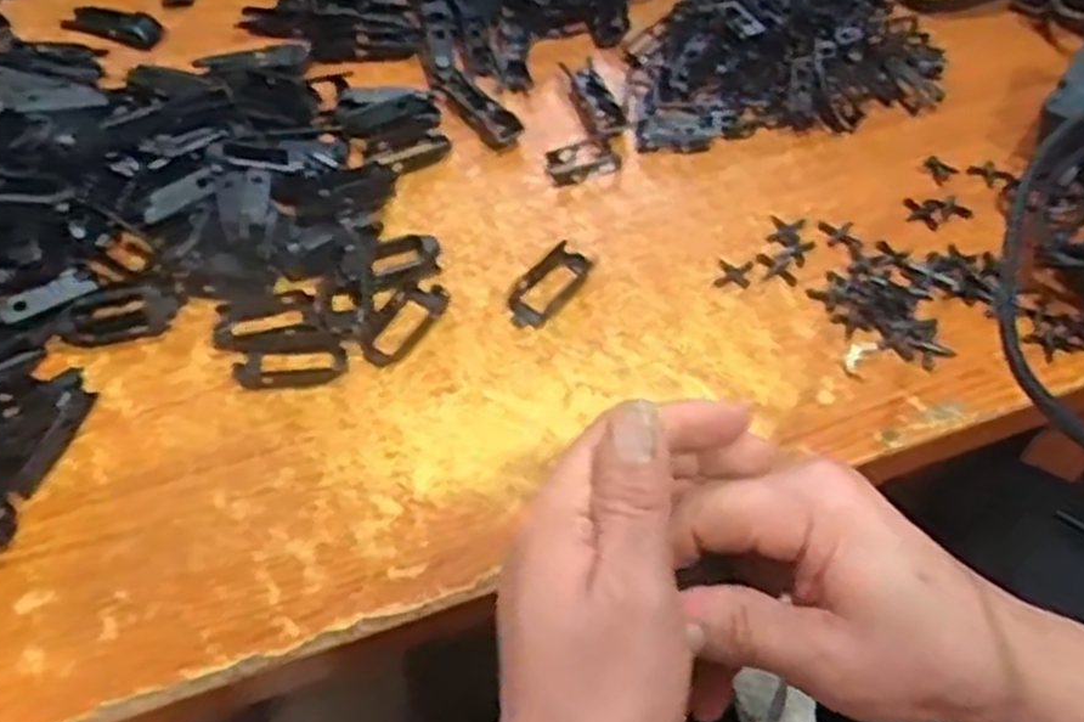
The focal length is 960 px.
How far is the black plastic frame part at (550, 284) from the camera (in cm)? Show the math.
Endpoints: (514, 323), (583, 254)
Physical size ~ 4.7 cm
Apparent size = sqrt((583 - 514)**2 + (323 - 254)**2) = 98 px
Distance from the camera = focal length * physical size / apparent size = 960 * 4.7 / 98 = 46.0 cm
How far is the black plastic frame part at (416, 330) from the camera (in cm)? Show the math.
Endpoints: (439, 285), (365, 359)
Physical size ~ 4.9 cm
Apparent size = sqrt((439 - 365)**2 + (359 - 285)**2) = 105 px
Distance from the camera = focal length * physical size / apparent size = 960 * 4.9 / 105 = 44.8 cm
